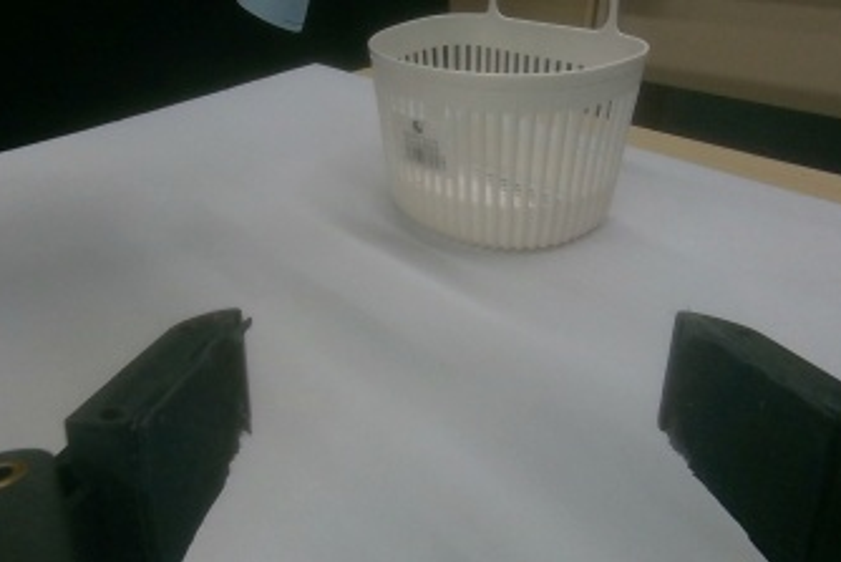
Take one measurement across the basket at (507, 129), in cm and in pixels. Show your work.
True span ≈ 14.3 cm
Edges: (381, 124), (630, 124)
Apparent span = 630 - 381 = 249 px
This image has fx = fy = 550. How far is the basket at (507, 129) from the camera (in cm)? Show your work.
Distance from the camera = focal length · true span / apparent span = 550 · 14.3 / 249 = 31.6 cm
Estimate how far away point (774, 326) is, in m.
0.269
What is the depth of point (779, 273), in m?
0.303
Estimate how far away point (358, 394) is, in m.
0.244
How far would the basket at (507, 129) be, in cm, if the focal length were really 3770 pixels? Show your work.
Distance from the camera = focal length · true span / apparent span = 3770 · 14.3 / 249 = 216.5 cm
